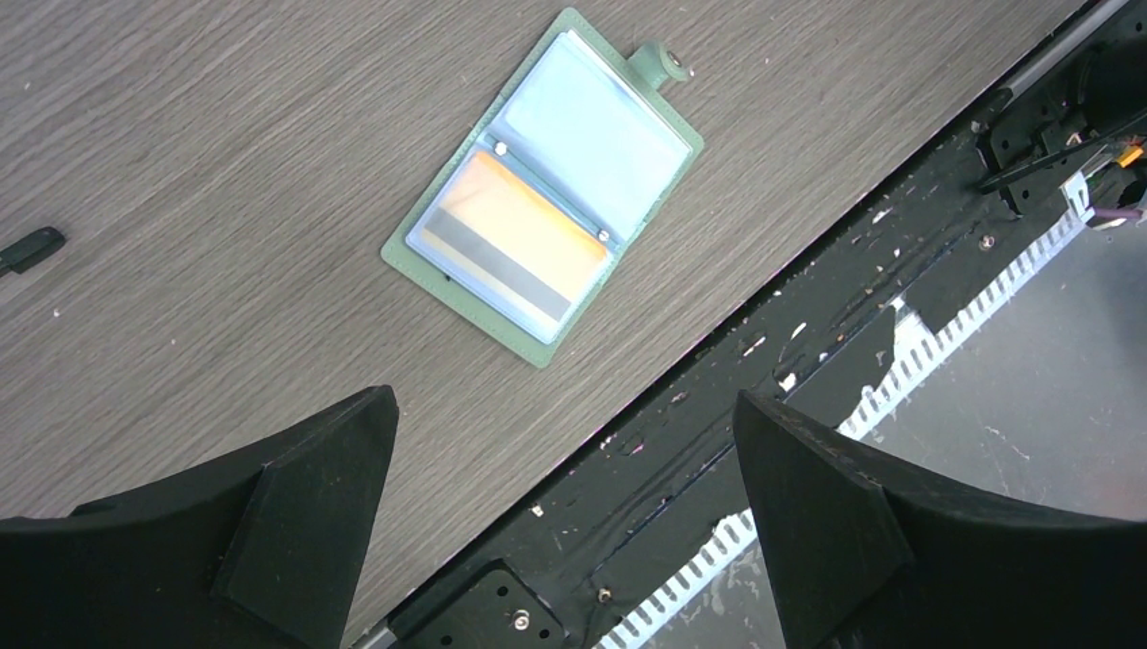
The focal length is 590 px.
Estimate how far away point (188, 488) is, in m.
0.080
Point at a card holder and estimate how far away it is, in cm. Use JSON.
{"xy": [536, 208], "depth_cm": 30.3}
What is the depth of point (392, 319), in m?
0.298
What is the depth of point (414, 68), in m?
0.283
